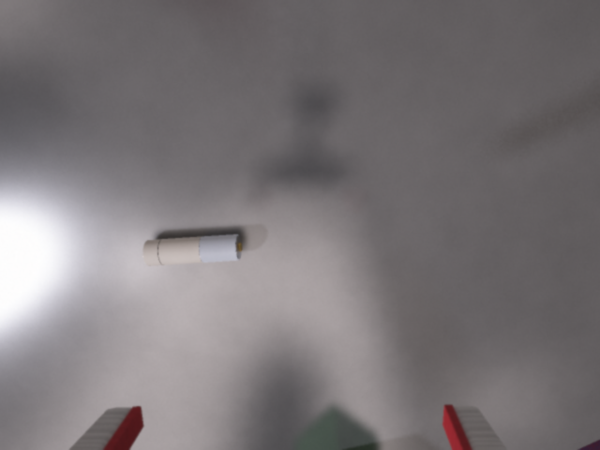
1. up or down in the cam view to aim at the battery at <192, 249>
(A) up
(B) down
(A)
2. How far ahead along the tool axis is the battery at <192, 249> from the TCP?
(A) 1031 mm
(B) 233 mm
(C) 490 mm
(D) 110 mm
(D)
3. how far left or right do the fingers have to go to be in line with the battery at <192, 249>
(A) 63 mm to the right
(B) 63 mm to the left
(B)
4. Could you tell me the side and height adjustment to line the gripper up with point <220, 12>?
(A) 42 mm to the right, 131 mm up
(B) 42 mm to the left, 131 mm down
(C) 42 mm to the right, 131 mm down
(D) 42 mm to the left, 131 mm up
(D)
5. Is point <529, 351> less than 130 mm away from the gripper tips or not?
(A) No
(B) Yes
(A)
